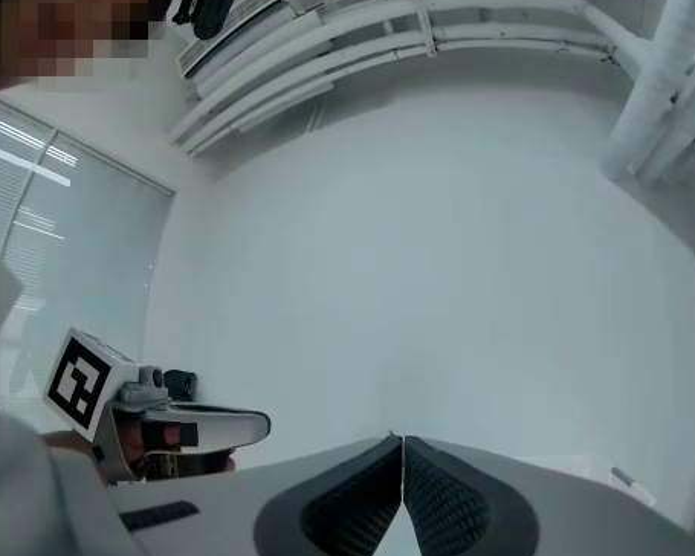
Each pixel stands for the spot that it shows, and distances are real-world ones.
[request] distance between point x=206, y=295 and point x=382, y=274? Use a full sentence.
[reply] The 3D distance between point x=206, y=295 and point x=382, y=274 comes to 1.28 m.
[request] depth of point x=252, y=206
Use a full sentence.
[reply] The distance between the lens and point x=252, y=206 is 1.57 m.
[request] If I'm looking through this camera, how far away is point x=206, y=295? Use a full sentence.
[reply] The distance between the camera and point x=206, y=295 comes out to 1.56 m.
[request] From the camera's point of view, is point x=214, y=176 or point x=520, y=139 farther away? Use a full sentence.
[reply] Given point x=520, y=139 and point x=214, y=176, the farther one from the lens is point x=214, y=176.
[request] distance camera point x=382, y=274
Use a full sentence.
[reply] Judging by eye, point x=382, y=274 is 0.95 m from the camera.
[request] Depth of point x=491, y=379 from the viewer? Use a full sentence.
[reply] Point x=491, y=379 lies at roughly 0.63 m from the camera.
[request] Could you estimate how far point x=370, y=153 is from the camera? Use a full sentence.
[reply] From the viewpoint of this photo, point x=370, y=153 is 1.21 m away.
